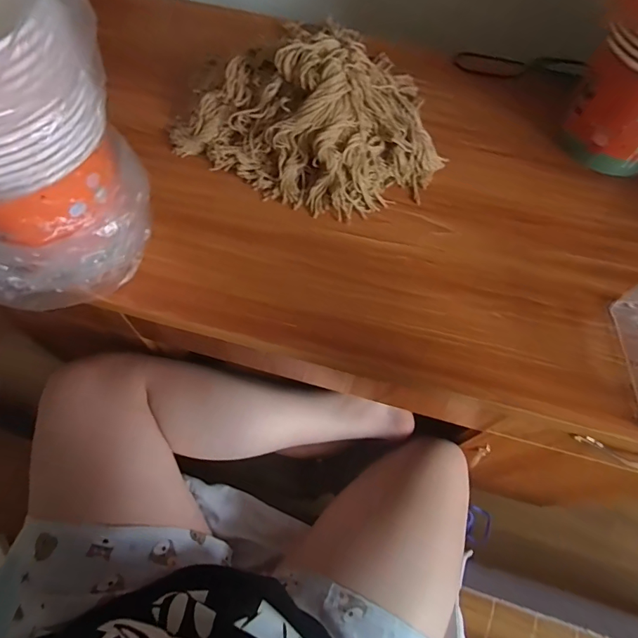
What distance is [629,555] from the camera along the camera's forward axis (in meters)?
0.755

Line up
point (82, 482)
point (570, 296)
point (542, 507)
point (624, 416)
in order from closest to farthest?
point (624, 416)
point (570, 296)
point (82, 482)
point (542, 507)

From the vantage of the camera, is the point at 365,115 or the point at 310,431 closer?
the point at 365,115

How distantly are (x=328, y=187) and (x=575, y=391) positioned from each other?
34.8cm

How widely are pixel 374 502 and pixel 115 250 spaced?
45.8 cm

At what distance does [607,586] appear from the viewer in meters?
0.804

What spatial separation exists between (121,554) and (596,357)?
57.3 centimetres

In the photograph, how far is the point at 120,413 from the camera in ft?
1.849

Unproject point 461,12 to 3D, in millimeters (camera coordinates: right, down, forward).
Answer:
(219, -473, 652)

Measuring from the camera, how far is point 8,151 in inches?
12.34

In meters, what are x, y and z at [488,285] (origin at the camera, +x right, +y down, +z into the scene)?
(0.196, -0.039, 0.489)

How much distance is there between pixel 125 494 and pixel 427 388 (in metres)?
0.413

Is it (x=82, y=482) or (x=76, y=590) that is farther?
(x=82, y=482)

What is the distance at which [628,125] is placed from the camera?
19.61 inches

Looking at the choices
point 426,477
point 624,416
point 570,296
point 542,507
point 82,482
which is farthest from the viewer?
point 542,507

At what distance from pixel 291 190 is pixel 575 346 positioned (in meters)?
0.361

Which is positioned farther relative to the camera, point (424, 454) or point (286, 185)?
point (424, 454)

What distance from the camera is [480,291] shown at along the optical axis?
0.483 meters

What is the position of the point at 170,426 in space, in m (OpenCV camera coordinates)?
(-0.205, 0.149, 0.583)

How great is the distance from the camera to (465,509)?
61.0cm

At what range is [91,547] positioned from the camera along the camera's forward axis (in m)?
0.493

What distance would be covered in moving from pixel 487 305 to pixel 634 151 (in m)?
0.270

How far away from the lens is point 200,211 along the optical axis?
49.9cm
